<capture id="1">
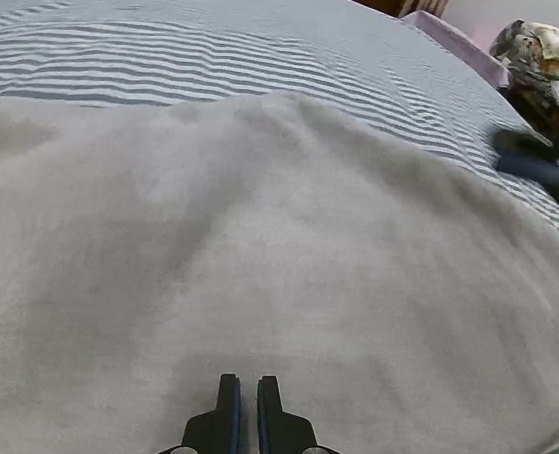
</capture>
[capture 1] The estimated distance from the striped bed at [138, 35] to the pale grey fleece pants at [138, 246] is 315 millimetres.
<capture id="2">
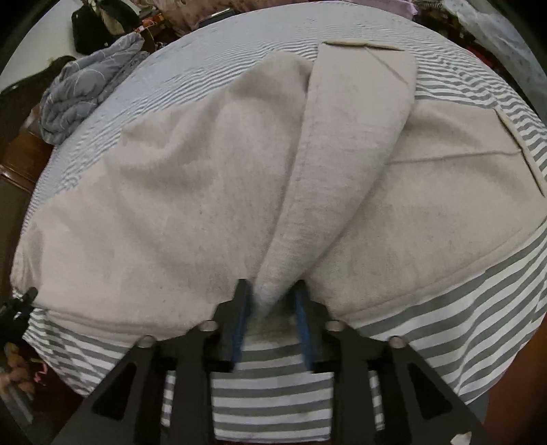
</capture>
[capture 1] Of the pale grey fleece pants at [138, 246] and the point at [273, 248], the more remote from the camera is the point at [273, 248].
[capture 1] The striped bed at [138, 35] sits 340 millimetres from the camera.
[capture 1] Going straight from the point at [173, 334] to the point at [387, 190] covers 155 millimetres.
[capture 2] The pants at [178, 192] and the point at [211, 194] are 30 millimetres apart.
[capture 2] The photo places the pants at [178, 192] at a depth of 140 millimetres.
